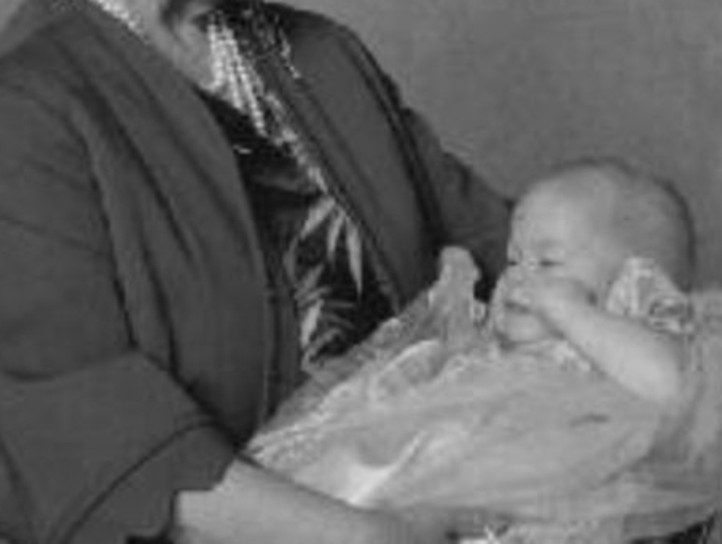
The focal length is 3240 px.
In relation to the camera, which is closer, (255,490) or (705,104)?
(255,490)

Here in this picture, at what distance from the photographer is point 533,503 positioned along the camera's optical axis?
9.09 ft

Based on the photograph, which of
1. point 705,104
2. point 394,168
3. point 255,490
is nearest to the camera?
point 255,490

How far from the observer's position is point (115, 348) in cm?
287

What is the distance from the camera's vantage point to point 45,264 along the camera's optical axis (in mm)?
2872

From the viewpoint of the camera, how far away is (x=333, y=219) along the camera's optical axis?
3.17m

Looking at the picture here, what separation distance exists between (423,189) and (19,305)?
61cm

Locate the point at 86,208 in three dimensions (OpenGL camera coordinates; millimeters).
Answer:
(-248, 58, -2916)

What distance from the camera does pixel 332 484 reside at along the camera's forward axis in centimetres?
280

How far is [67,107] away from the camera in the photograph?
2960 mm

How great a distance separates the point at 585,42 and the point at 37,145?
1715mm

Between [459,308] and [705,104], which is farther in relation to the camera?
[705,104]

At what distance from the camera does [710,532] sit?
10.2 feet

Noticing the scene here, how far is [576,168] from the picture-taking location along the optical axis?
300 cm

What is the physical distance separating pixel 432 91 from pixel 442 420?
5.61 ft

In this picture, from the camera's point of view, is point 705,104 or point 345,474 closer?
point 345,474

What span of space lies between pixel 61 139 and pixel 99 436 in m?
0.29

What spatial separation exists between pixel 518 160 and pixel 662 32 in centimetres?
28

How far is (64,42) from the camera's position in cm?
305

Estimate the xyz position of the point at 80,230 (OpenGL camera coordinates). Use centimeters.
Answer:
(-25, 4, -290)

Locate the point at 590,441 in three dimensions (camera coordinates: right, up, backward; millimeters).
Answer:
(197, -145, -2783)

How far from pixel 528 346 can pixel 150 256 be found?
13.8 inches

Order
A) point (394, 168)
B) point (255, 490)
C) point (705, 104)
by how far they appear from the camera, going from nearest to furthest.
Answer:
point (255, 490) → point (394, 168) → point (705, 104)
